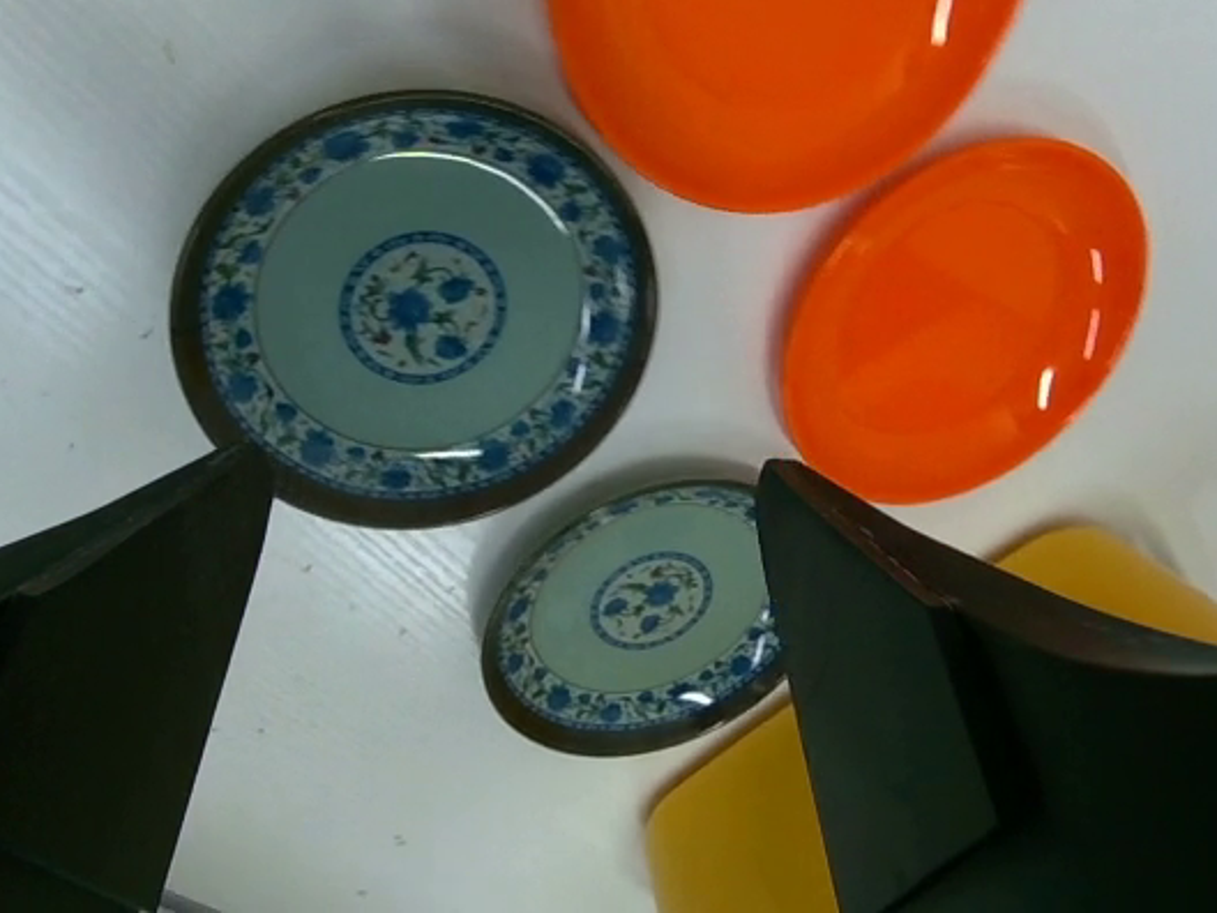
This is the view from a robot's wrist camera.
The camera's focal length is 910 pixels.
**Which side of the image centre is crowded by the patterned plate at <413, 312>, left or right? Answer in JSON.**
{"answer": "left"}

**Hit the patterned plate at <413, 312> sideways toward the farthest side edge of the frame. Which way is that, left or right? Answer in JSON.**
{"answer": "right"}

